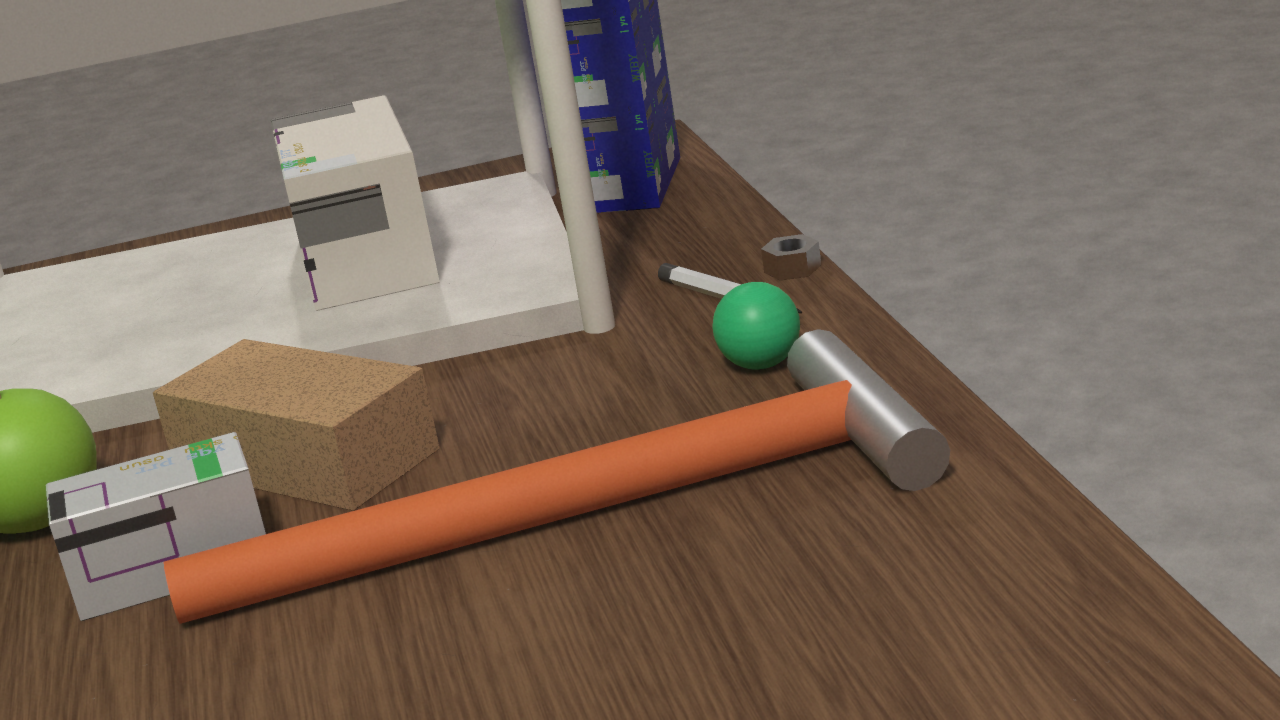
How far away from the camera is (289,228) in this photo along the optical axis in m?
1.068

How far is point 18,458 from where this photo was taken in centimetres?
76.4

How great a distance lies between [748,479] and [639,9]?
38.2 centimetres

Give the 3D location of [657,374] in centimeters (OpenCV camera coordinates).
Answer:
(0.8, 0.7, 84.9)

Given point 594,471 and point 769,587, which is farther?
point 594,471

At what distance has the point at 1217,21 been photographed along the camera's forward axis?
403.7 centimetres

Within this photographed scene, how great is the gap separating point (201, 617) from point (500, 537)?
0.119 m

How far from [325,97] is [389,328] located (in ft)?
12.425

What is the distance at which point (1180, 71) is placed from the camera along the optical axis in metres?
3.757

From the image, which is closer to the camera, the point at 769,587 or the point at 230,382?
the point at 769,587

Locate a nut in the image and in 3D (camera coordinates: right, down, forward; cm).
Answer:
(791, 257), at (7.6, -5.2, 92.4)

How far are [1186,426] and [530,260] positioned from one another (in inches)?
64.77

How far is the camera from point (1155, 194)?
316.4cm

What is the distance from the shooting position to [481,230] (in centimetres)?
101.6

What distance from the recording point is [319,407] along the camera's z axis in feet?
2.530

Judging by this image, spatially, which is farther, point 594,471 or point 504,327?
point 504,327

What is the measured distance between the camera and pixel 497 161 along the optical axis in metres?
1.181

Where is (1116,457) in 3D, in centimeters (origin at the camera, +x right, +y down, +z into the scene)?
(61.4, 12.6, 236.0)
